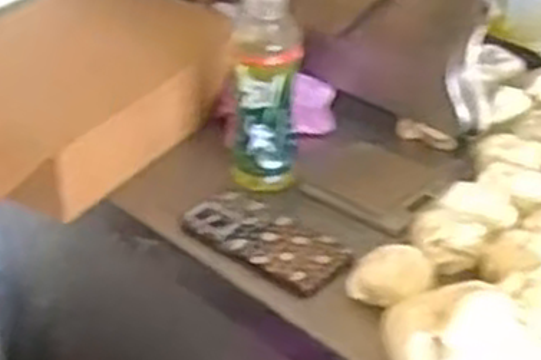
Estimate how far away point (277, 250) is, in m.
1.04
